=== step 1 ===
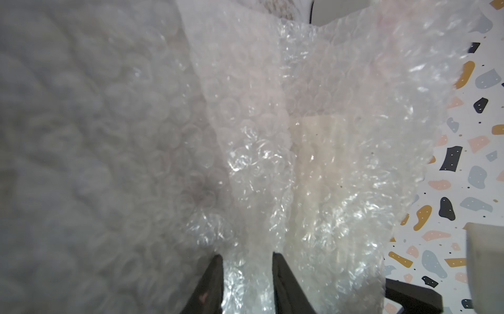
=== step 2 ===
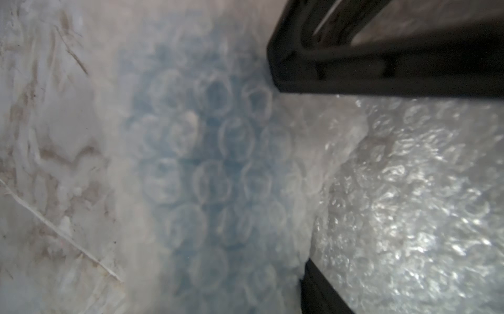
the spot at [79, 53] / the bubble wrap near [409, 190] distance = 22.3cm
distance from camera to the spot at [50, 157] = 15.5cm
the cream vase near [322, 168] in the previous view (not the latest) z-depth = 11.5cm
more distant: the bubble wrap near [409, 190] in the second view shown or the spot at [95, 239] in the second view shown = The spot at [95, 239] in the second view shown
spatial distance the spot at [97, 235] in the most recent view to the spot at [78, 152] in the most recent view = 6.6cm
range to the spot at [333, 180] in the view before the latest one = 11.4cm
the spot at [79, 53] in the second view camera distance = 13.2cm
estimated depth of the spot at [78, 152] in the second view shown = 14.3cm
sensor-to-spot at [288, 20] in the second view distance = 6.6cm
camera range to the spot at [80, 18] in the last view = 12.8cm
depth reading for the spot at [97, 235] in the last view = 14.6cm
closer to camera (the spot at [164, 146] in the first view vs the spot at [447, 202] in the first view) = The spot at [164, 146] in the first view
